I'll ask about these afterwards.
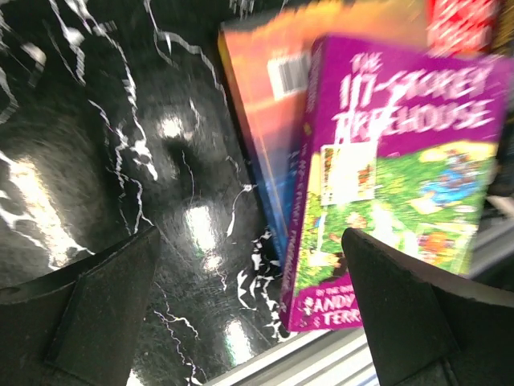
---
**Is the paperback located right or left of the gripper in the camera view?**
right

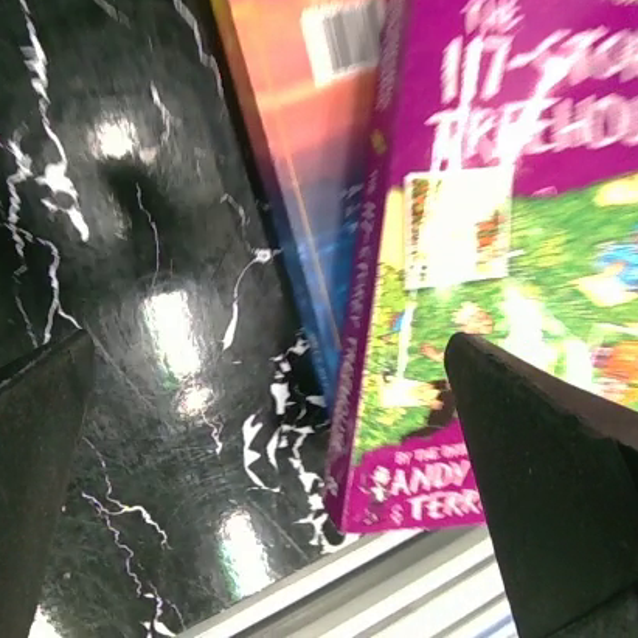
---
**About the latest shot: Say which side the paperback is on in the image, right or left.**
right

